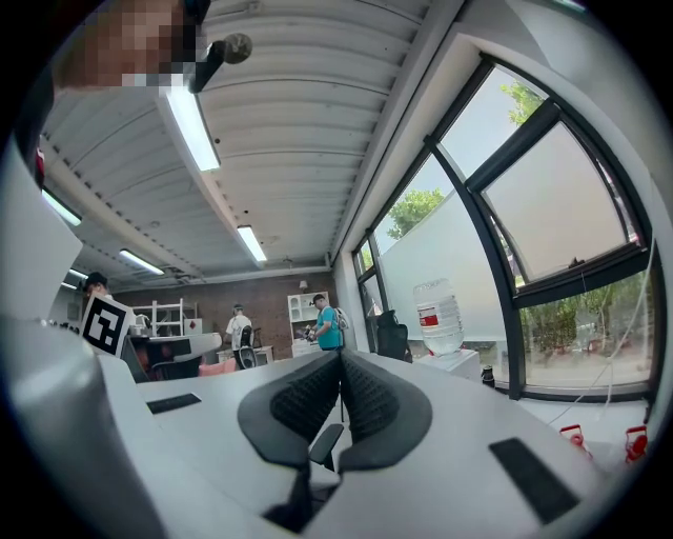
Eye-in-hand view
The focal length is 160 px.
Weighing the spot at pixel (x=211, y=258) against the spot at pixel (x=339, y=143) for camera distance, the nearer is the spot at pixel (x=339, y=143).
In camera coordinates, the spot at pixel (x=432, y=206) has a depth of 1.55 metres.
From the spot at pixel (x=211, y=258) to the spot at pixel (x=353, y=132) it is 4.37 metres.
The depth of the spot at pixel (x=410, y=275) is 2.05 metres.
